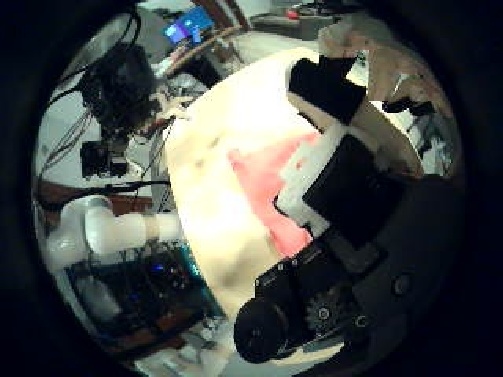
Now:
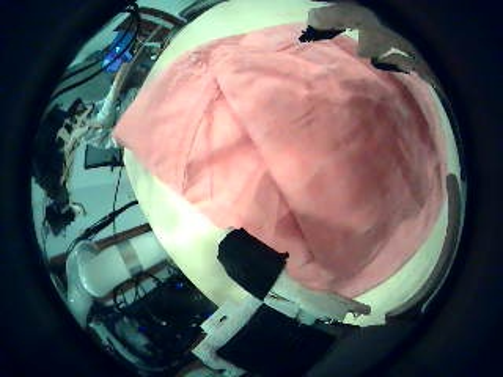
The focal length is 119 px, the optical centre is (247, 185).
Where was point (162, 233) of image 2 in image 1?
[194, 219]
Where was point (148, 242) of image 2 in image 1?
[171, 222]
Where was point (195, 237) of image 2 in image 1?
[233, 231]
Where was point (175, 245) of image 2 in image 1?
[204, 232]
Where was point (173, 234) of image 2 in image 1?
[209, 223]
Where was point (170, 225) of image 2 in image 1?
[210, 216]
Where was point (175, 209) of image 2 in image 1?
[224, 207]
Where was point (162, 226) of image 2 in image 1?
[198, 214]
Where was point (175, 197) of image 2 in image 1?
[229, 200]
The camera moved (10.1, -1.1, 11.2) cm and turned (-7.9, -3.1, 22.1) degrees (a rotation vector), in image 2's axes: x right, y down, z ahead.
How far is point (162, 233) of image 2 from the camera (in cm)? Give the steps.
Same point in image 1: (194, 219)
Lens distortion: too large to triangulate
Depth by eye ≈ 22.9 cm
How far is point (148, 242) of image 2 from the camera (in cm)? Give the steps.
Same point in image 1: (171, 222)
Lens distortion: too large to triangulate
Depth by eye ≈ 24.4 cm
